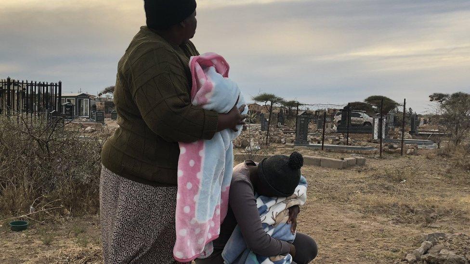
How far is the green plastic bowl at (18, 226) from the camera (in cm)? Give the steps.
Opposite edges: (9, 226), (28, 225)
Physical size ≈ 21.0 cm
Size in pixels = √((28 − 9)² + (226 − 225)²) = 19 px
Focal length ≈ 410 px
Depth = focal length × physical size ÷ size in pixels = 410 × 21.0 ÷ 19 = 453.2 cm
